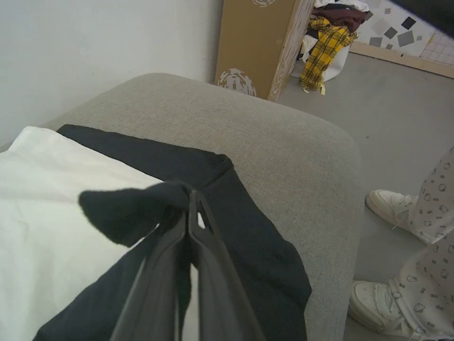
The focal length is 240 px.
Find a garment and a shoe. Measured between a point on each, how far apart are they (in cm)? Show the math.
Garment: at (336, 38), depth ≈ 114.8 cm
Shoe: at (388, 204), depth ≈ 68.8 cm
Offset in the image plane ≈ 76.4 cm
Depth offset = 114.8 − 68.8 = 46.0 cm
Total distance = √(offset in the image plane² + depth offset²) = √(76.4² + 46.0²) = 89.2 cm
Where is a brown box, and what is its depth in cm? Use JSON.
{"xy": [263, 30], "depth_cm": 83.8}
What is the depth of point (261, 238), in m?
0.235
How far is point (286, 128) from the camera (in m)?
0.401
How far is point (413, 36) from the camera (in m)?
1.595
